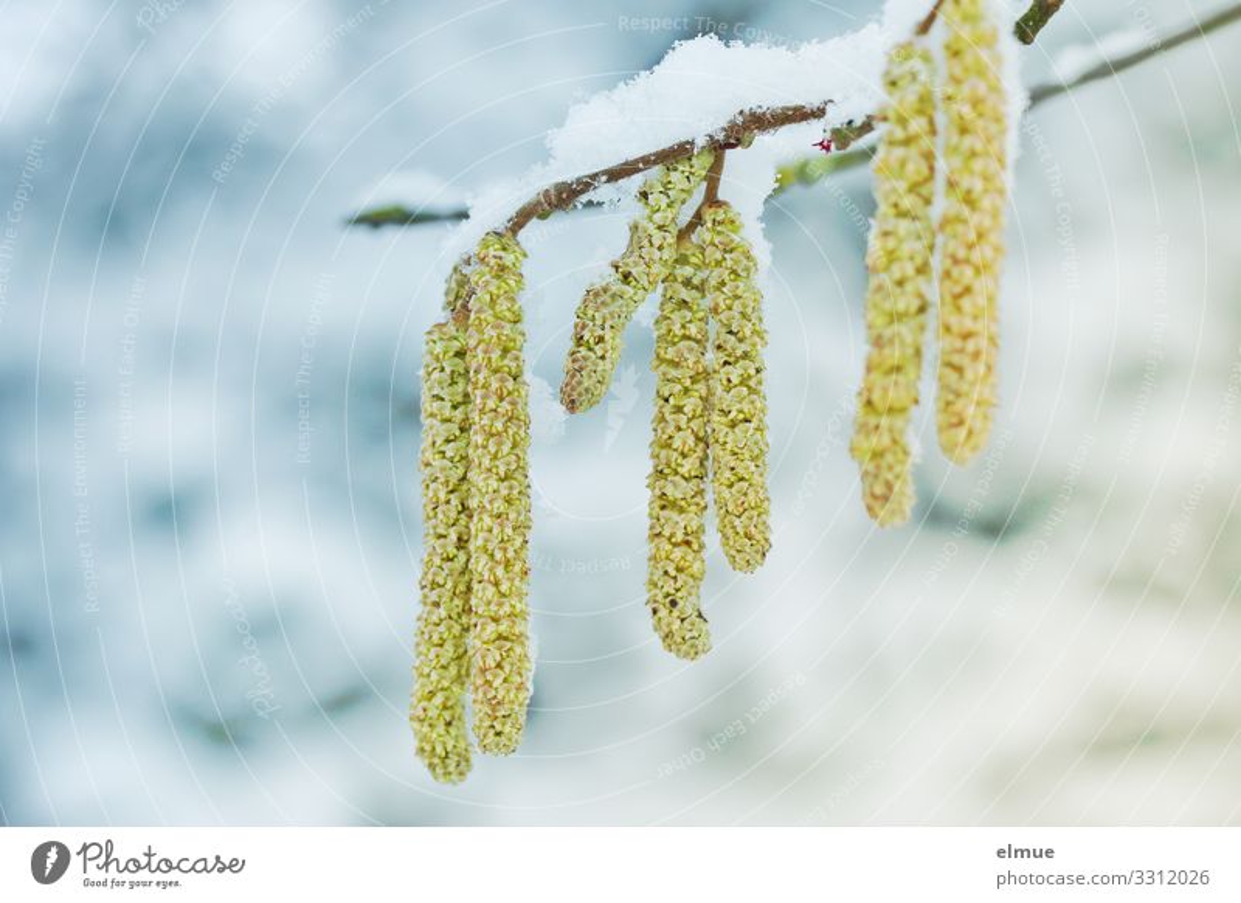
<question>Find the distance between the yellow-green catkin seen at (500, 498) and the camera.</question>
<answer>0.174 m</answer>
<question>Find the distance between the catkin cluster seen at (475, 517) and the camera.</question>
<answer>0.175 m</answer>
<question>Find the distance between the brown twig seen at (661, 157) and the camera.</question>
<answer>0.183 m</answer>
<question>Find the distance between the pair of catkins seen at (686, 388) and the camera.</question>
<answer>0.176 m</answer>
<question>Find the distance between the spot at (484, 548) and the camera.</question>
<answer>0.174 m</answer>
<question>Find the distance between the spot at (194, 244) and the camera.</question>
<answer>0.215 m</answer>
